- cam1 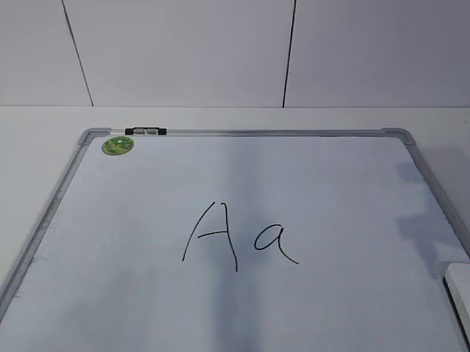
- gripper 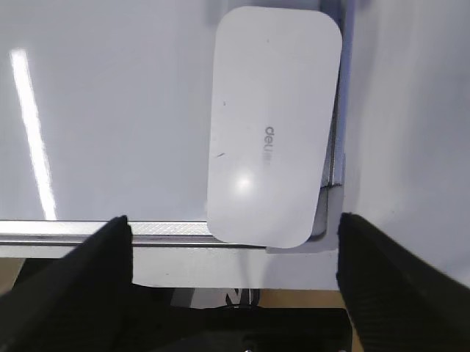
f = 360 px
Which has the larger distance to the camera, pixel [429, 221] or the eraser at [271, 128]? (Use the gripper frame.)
pixel [429, 221]
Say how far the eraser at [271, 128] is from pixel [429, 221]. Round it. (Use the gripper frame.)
14cm
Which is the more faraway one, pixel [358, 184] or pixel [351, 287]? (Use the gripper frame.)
pixel [358, 184]
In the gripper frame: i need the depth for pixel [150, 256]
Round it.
26cm
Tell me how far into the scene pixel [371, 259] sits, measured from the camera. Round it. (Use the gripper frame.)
9cm
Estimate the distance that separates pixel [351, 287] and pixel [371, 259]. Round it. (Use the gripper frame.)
2cm
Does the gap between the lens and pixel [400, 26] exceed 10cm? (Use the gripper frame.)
yes
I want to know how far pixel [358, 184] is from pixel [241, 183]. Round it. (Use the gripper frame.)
9cm
